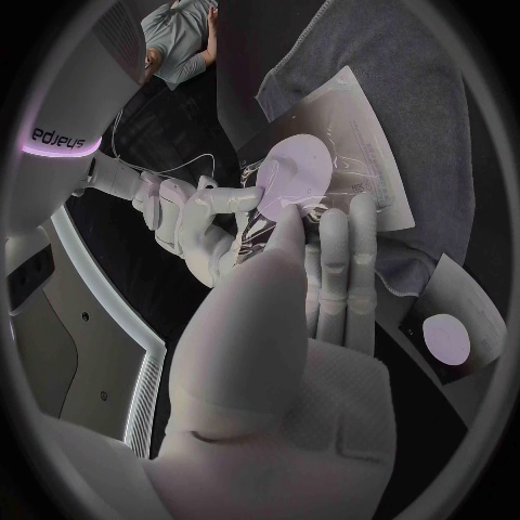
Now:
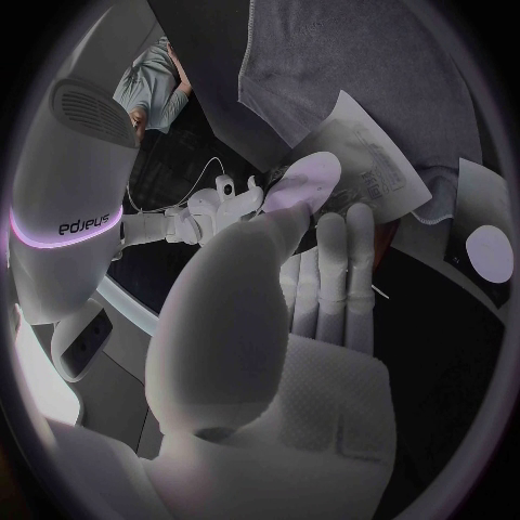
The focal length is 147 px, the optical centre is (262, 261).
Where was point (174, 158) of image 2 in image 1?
[169, 119]
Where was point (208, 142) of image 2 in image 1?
[207, 121]
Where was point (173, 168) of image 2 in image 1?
[165, 128]
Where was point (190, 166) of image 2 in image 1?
[181, 134]
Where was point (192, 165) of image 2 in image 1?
[184, 134]
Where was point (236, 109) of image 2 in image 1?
[249, 104]
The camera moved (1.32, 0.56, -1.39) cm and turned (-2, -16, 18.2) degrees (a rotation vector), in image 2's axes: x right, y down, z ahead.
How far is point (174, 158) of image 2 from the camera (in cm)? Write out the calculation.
Same point in image 1: (169, 119)
Lens distortion: too large to triangulate
Depth ≈ 101.3 cm
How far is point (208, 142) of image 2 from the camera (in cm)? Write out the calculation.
Same point in image 1: (207, 121)
Lens distortion: too large to triangulate
Depth ≈ 103.0 cm
